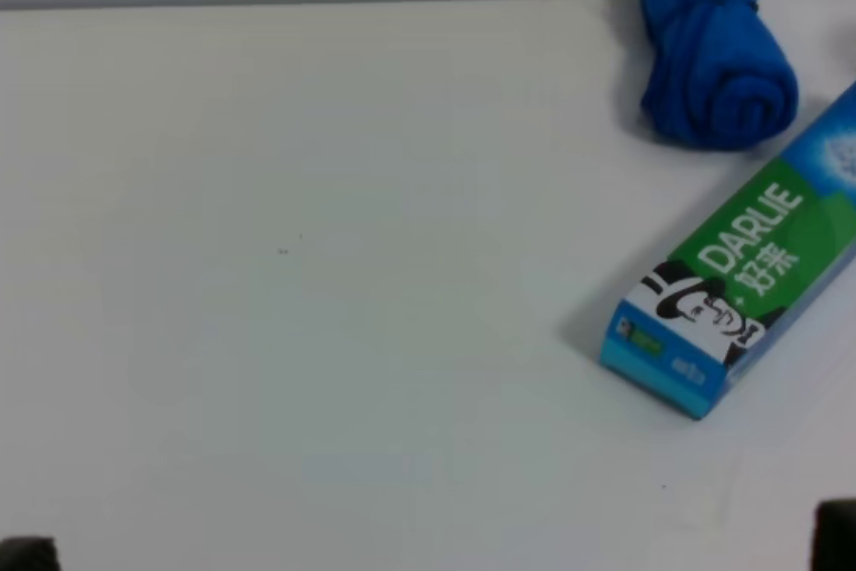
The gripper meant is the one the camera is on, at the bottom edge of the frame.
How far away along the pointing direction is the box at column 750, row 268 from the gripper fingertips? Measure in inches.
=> Moving straight along its axis, the tool tip reaches the level of the box at column 750, row 268 after 11.8 in.
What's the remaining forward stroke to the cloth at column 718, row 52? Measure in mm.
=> The approach-axis offset between the TCP and the cloth at column 718, row 52 is 416 mm.
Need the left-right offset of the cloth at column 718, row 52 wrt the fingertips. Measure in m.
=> The horizontal offset in the image from the tool tip to the cloth at column 718, row 52 is 0.161 m to the right.
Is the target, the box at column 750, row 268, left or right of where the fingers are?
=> To line up with the box at column 750, row 268, the gripper must shift right.
